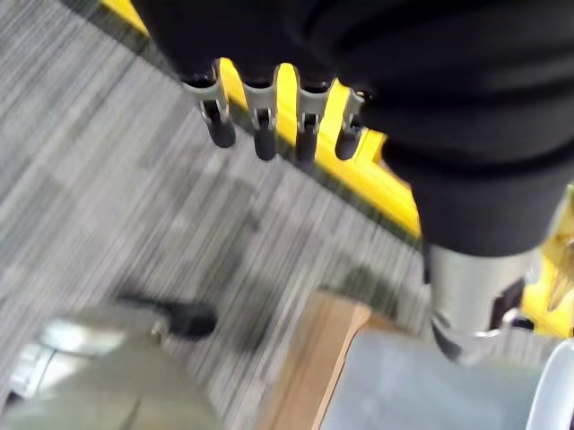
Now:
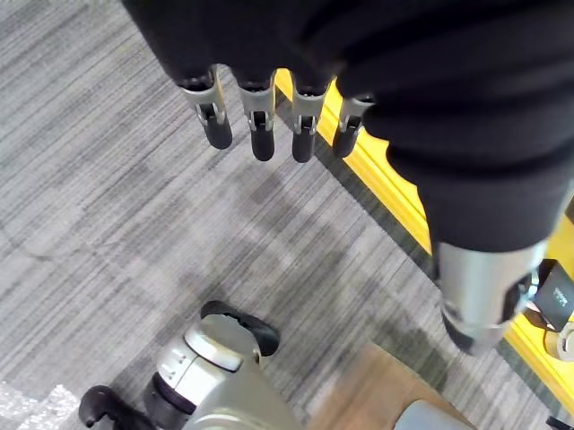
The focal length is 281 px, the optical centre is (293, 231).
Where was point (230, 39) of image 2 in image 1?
on the gripper
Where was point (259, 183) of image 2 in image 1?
[147, 155]
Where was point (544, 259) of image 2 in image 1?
hidden
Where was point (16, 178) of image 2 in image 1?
out of view
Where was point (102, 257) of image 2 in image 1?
out of view
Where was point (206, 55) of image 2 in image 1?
on the gripper
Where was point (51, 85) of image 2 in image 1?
out of view
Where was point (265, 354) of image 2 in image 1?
[202, 336]
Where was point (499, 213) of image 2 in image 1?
on the gripper
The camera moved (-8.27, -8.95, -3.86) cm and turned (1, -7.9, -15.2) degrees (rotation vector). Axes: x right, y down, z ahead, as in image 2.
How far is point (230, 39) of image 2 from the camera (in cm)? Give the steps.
Match in image 1: it moves with the camera, so can't triangulate
Depth ≈ 7.1 cm
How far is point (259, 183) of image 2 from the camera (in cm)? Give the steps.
Match in image 1: (147, 155)
Lens distortion: small
Without the rotation = (147, 155) rotated by (-1, 7.9, 15.2) degrees = (216, 136)
Shift in y = 136 − 183 = -47 px
Pixels from centre = 136 − 231 = -95 px
Depth = (focal length × move down − pixels from centre × move ahead) ÷ shift = (281 × (-8.95) − (-95) × (-3.86)) ÷ (-47) = (-2514.95 − 366.7) ÷ (-47) = -2881.65 ÷ (-47) = 61.3 cm
